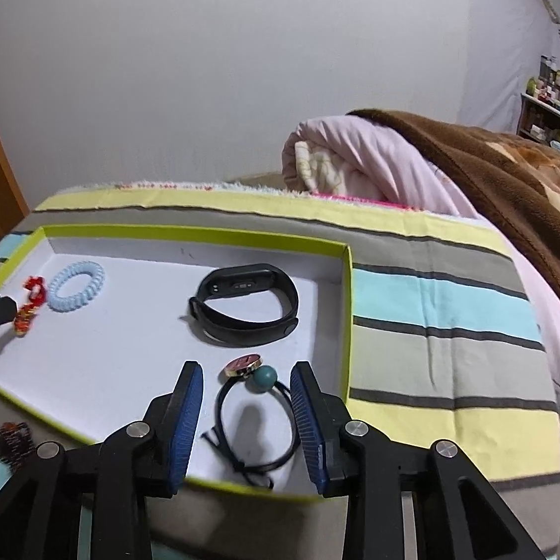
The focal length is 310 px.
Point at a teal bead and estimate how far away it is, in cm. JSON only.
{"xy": [264, 377], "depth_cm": 15.3}
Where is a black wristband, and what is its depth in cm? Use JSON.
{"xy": [242, 280], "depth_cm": 19.6}
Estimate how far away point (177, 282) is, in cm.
21.9
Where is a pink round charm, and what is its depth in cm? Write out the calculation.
Location: (242, 365)
Endpoints: (225, 373), (261, 357)
Apparent span = √((261 - 225)² + (373 - 357)²) = 39 px
Physical span ≈ 2.1 cm
Depth = focal length · physical span / apparent span = 310 · 2.1 / 39 = 16.7 cm
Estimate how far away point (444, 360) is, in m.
0.156
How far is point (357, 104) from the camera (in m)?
1.060
